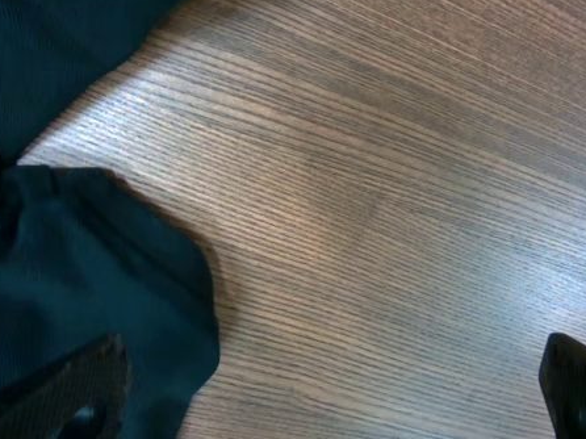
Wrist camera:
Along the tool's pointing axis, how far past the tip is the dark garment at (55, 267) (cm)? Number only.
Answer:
4
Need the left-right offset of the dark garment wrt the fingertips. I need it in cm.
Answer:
9 to the left
